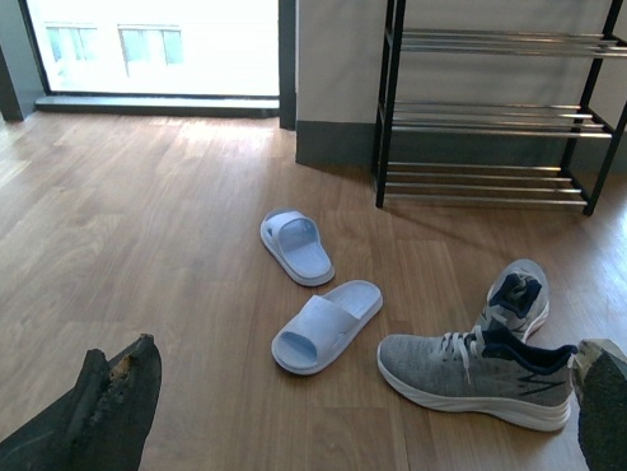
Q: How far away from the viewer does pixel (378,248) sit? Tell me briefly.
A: The depth of pixel (378,248) is 107.2 centimetres.
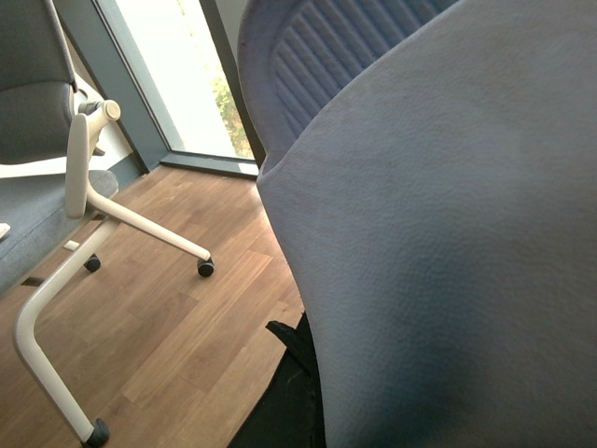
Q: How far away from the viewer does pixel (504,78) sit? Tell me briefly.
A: The depth of pixel (504,78) is 8.6 centimetres.
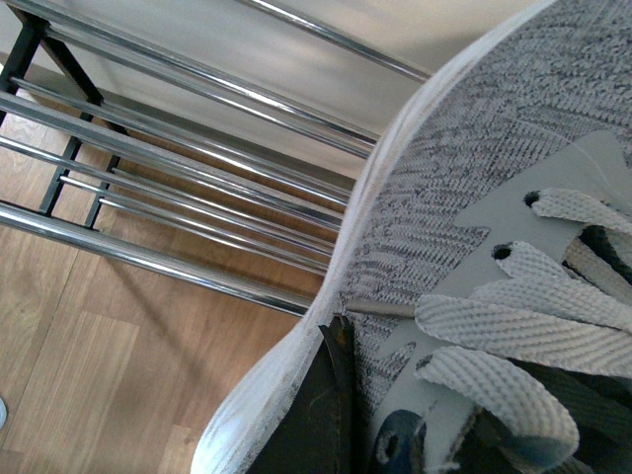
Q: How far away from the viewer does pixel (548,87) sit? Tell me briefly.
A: The depth of pixel (548,87) is 9.8 centimetres.
